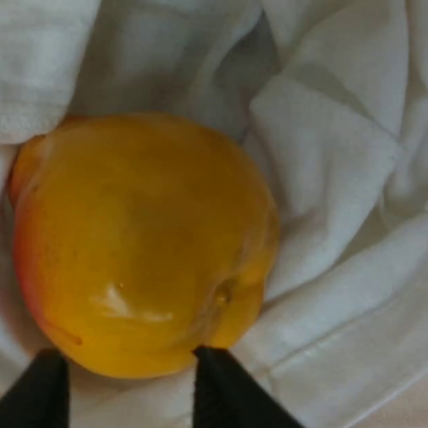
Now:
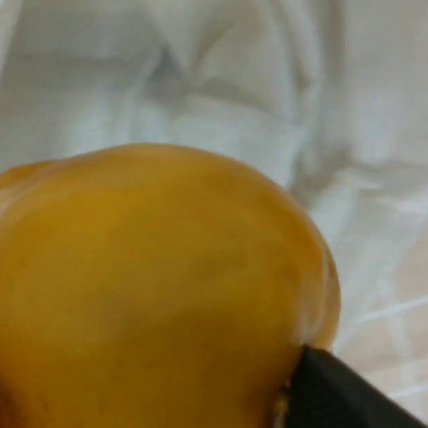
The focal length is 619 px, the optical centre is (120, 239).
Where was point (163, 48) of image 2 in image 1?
[261, 13]
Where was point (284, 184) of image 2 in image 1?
[375, 204]
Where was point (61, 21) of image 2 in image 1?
out of view
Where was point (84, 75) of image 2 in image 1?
[163, 27]
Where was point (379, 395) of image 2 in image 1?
on the gripper
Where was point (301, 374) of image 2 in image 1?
on the gripper
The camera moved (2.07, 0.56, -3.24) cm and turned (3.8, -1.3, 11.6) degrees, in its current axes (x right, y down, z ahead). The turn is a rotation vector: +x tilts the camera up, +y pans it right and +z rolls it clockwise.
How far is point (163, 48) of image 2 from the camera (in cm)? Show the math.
In image 1: (261, 13)
Lens distortion: small
Corrected for the turn = (261, 13) rotated by (-3.8, 1.3, -11.6) degrees = (229, 33)
Shift in x = 229 - 163 = 66 px
Pixels from centre = 229 - 120 = 109 px
Depth = (focal length * move right - pixels from centre * move ahead) / shift = (619 * 2.07 - 109 * (-3.24)) / 66 = (1281.33 - (-353.16)) / 66 = 1634.49 / 66 = 24.8 cm
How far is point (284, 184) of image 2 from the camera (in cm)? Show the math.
In image 1: (375, 204)
Lens distortion: small
Corrected for the turn = (375, 204) rotated by (-3.8, 1.3, -11.6) degrees = (382, 192)
Shift in x = 382 - 284 = 98 px
Pixels from centre = 382 - 120 = 262 px
Depth = (focal length * move right - pixels from centre * move ahead) / shift = (619 * 2.07 - 262 * (-3.24)) / 98 = (1281.33 - (-848.88)) / 98 = 2130.21 / 98 = 21.7 cm
